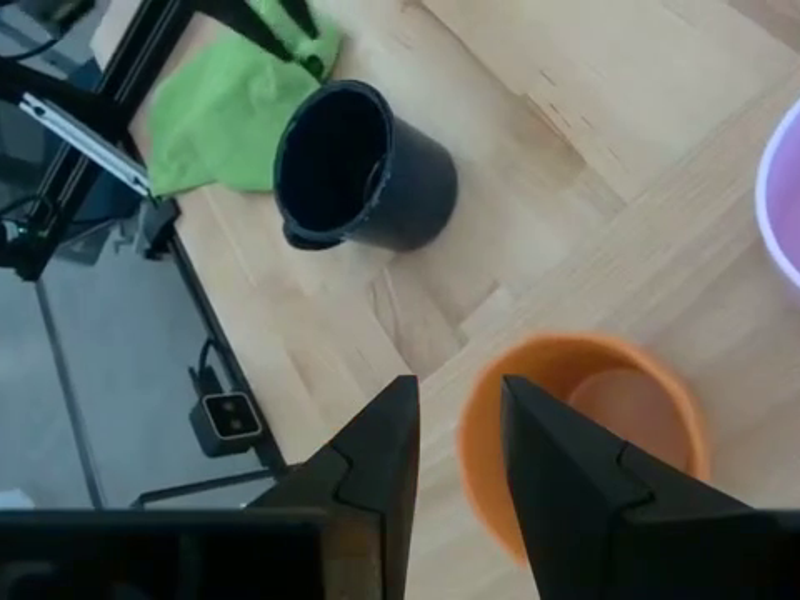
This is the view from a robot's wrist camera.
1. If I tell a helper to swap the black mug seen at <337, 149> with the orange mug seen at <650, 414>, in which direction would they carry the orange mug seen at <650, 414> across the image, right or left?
Left.
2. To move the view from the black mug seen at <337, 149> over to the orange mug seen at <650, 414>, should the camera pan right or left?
Right.
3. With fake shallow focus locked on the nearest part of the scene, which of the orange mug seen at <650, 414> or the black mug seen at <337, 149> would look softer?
The black mug.
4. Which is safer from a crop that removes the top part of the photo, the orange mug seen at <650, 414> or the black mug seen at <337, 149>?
The orange mug.
